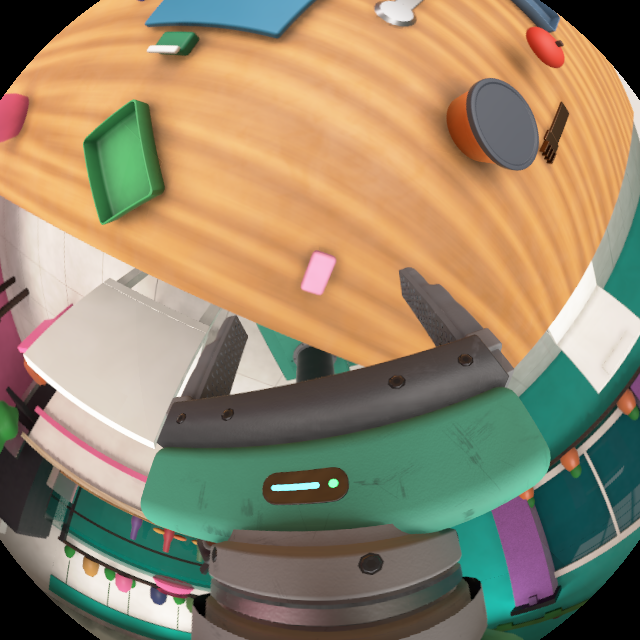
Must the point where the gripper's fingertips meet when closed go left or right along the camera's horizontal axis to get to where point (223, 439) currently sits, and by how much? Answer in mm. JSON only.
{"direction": "left", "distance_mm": 26}

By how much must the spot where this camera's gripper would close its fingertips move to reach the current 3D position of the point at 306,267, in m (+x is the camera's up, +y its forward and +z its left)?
(0.051, 0.115, 0.015)

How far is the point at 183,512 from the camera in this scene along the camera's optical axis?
37 mm

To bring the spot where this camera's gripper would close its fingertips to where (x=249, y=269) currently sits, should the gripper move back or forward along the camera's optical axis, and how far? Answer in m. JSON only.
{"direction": "forward", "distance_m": 0.112}

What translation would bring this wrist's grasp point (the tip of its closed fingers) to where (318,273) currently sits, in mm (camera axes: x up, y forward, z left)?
(42, 105, 1)

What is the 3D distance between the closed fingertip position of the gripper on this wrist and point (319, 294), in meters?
0.12

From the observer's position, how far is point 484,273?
0.903 feet

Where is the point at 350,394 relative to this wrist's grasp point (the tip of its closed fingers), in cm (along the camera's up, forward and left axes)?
(-3.0, -9.3, -0.9)

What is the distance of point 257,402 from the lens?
0.214ft

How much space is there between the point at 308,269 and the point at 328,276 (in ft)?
0.08

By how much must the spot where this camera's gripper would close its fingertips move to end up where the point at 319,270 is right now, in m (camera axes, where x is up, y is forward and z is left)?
(0.045, 0.103, -0.001)

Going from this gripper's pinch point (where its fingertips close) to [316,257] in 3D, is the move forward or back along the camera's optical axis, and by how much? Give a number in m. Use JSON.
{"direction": "forward", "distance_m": 0.095}

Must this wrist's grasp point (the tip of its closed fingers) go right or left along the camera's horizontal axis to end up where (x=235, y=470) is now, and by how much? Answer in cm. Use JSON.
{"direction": "left", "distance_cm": 2.0}

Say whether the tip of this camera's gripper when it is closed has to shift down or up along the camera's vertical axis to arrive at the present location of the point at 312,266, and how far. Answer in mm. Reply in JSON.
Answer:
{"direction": "up", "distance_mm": 49}

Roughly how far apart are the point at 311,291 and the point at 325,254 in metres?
0.05

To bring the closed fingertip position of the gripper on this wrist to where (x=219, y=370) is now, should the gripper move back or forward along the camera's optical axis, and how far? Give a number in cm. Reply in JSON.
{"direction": "back", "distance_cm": 3.8}

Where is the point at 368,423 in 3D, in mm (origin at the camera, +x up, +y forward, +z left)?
(-24, 50, -11)

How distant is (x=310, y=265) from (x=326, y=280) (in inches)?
1.00

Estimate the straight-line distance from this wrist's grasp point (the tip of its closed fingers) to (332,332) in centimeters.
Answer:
17.0

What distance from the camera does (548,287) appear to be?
0.29m
